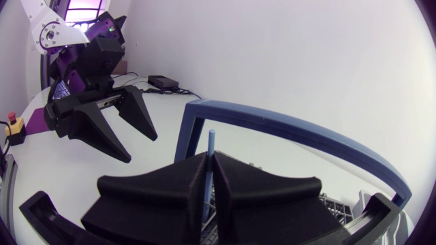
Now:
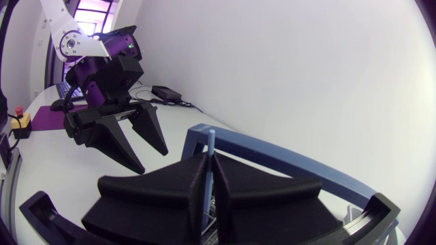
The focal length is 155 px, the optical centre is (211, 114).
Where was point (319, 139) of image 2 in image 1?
[325, 120]
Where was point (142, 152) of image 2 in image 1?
[138, 145]
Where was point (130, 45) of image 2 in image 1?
[111, 29]
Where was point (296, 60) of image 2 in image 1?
[295, 38]
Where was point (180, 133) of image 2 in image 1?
[179, 121]
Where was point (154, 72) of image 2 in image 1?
[150, 63]
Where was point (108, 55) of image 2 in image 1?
[88, 41]
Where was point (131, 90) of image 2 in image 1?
[126, 82]
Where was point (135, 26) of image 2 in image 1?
[124, 17]
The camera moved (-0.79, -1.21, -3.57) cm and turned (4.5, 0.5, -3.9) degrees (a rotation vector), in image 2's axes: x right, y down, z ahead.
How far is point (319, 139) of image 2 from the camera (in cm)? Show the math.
Match in image 1: (325, 120)
Lens distortion: too large to triangulate
Depth: about 51.3 cm
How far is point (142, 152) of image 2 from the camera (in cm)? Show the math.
Match in image 1: (138, 145)
Lens distortion: too large to triangulate
Depth: about 40.4 cm
